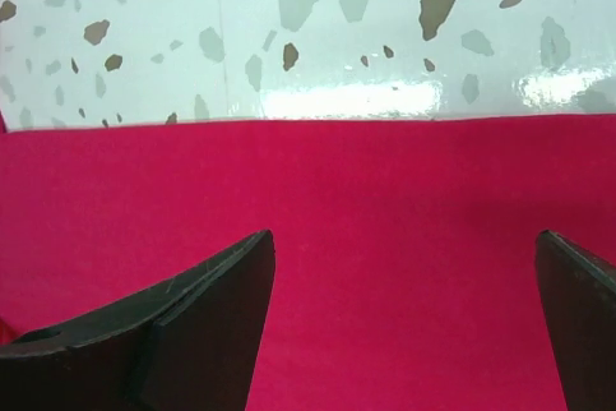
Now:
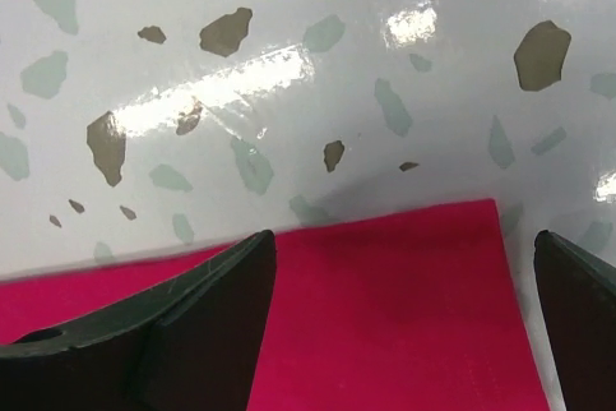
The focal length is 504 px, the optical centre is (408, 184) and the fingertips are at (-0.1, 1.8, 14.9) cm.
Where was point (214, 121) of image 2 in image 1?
[536, 2]
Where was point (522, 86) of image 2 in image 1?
out of view
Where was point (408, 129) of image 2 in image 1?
out of view
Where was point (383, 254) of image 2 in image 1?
out of view
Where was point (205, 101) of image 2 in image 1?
out of view
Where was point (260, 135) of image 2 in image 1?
[571, 20]
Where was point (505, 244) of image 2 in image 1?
out of view
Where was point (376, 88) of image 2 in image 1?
out of view
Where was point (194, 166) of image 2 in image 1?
[502, 36]
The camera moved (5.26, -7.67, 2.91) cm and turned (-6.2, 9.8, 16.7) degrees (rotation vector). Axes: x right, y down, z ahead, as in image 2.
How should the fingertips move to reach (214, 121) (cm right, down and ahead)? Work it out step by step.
In image 1: (536, 2)
Lens distortion: small
With the camera's turn undone = (536, 2) rotated by (6.2, -9.8, -16.7) degrees = (386, -75)
Parallax in y = -75 - 121 = -196 px
Pixels from centre = -75 - 184 = -259 px
Depth = (focal length * move down - pixels from centre * move ahead) / parallax = (504 * (-7.67) - (-259) * 2.91) / (-196) = (-3865.68 - (-753.69)) / (-196) = -3111.99 / (-196) = 15.9 cm
Right of the camera = (x - centre x) * depth / focal length = (214 - 408) * 15.9 / 504 = -6.1 cm
Down from the camera = (y - centre y) * depth / focal length = (121 - 184) * 15.9 / 504 = -2.0 cm
From the fingertips = (right, down, depth) - fingertips = (-6.1, -2.0, 15.9) - (-0.1, 1.8, 14.9) = (-6.0, -3.8, 1.0) cm
Between the fingers? no
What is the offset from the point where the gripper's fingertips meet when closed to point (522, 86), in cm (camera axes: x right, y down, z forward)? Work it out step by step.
In image 1: out of view, so can't triangulate
Depth by eye ~ 14.1 cm
Right of the camera = (x - centre x) * depth / focal length = (522 - 408) * 14.1 / 504 = 3.2 cm
Down from the camera = (y - centre y) * depth / focal length = (86 - 184) * 14.1 / 504 = -2.7 cm
From the fingertips = (right, down, depth) - fingertips = (3.2, -2.7, 14.1) - (-0.1, 1.8, 14.9) = (3.3, -4.5, -0.8) cm
Between the fingers? no
